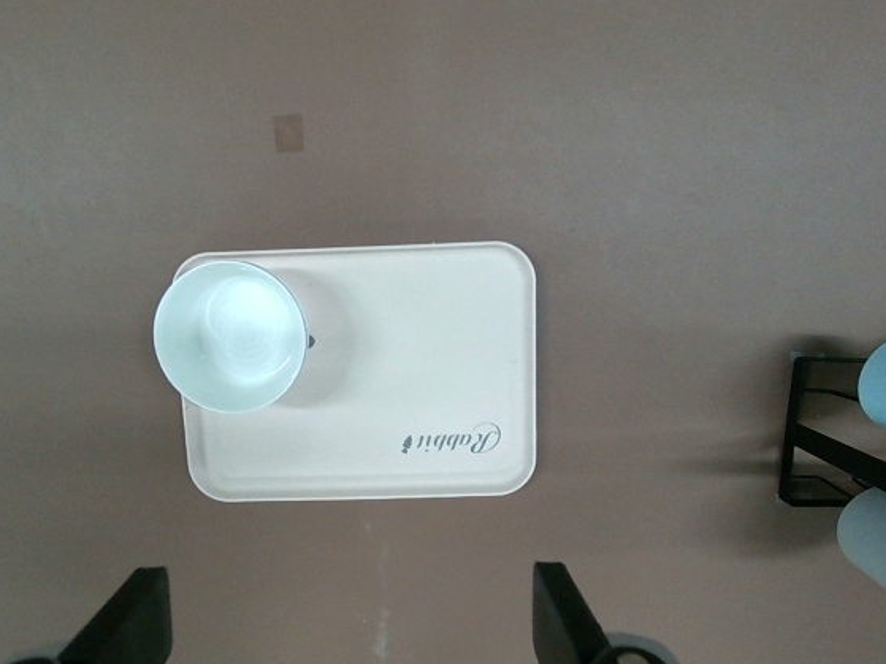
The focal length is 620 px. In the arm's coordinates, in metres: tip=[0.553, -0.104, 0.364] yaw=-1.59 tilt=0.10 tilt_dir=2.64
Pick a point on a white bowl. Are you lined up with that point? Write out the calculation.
White bowl: at (232, 325)
Spot straight below the gripper: (400, 341)
Offset right in the picture ≈ -0.140 m
Offset up in the picture ≈ 0.018 m
Picture right, in the arm's axes = (cos(yaw), sin(yaw)) = (cos(-1.59), sin(-1.59)) = (-0.019, -1.000)
Picture up, in the arm's axes = (-sin(yaw), cos(yaw)) = (1.000, -0.019)
Move = offset right × picture right + offset up × picture up = -0.140 × (-0.019, -1.000) + 0.018 × (1.000, -0.019) = (0.021, 0.140) m
Goal = tip + move = (0.553, -0.104) + (0.021, 0.140) = (0.574, 0.036) m
Distance to move = √(0.021² + 0.140²) = 0.142 m
Lined up (within 0.02 m)? 0.142 ≥ 0.02, so no
